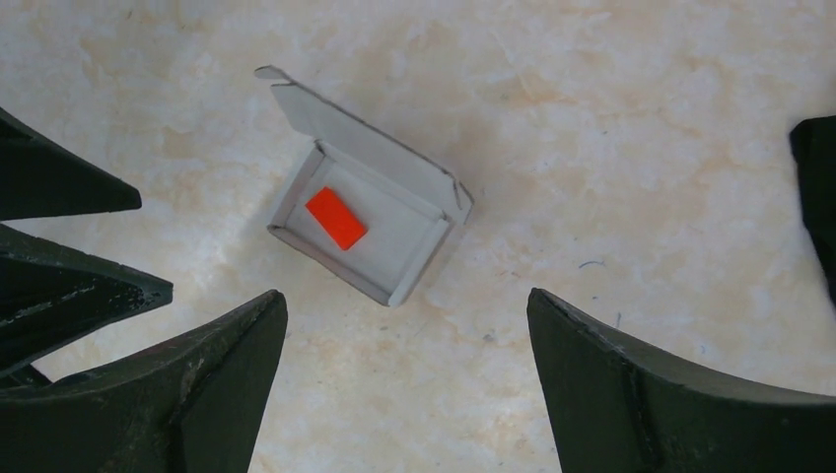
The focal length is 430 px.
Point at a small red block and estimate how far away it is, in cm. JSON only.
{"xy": [335, 217], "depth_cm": 35.0}
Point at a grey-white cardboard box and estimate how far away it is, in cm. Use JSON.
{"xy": [407, 199], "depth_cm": 35.5}
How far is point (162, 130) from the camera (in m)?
0.39
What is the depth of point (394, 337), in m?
0.36
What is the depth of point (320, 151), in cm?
36.1
